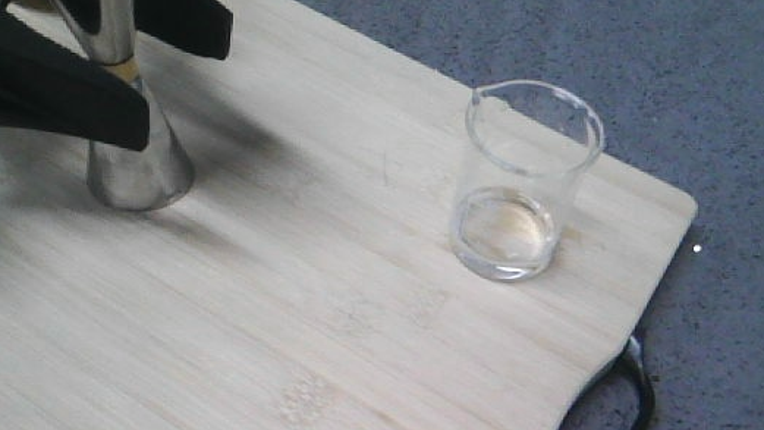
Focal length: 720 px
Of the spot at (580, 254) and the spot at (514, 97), the spot at (580, 254) is lower.
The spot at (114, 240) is 0.017m above the countertop.
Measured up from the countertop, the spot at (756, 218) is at 0.000m.
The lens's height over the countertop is 0.235m.
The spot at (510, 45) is 0.000m above the countertop.
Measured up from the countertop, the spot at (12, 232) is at 0.017m.
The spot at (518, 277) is 0.019m above the countertop.
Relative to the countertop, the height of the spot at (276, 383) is 0.018m.
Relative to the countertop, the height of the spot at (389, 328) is 0.017m.
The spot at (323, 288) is 0.017m above the countertop.
